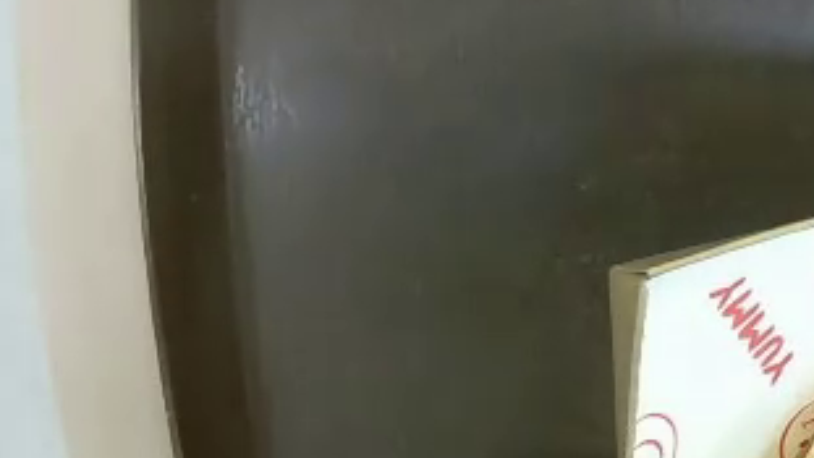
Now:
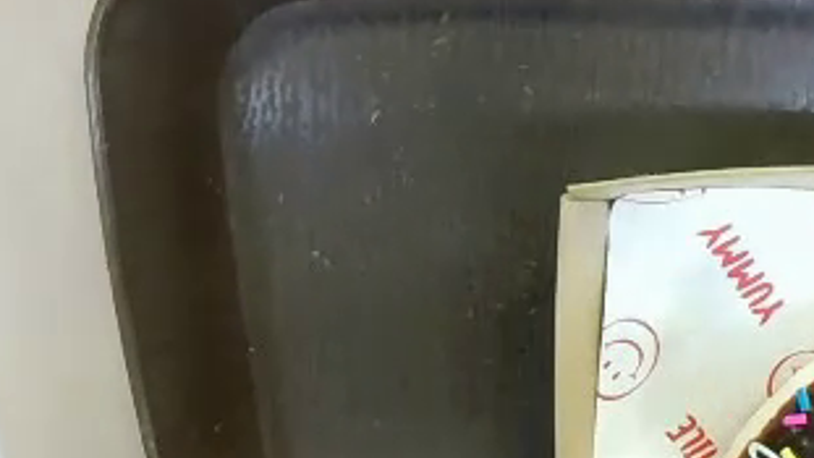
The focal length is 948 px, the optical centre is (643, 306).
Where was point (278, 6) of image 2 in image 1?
out of view
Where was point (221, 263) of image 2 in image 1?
[204, 77]
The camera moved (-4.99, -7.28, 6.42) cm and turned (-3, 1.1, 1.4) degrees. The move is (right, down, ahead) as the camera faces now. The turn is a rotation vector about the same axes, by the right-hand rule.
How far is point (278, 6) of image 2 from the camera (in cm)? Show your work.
In image 1: out of view, so can't triangulate
Estimated depth ≈ 18.5 cm
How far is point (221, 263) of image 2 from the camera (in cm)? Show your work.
In image 1: (204, 77)
Lens distortion: too large to triangulate
Estimated depth ≈ 20.1 cm
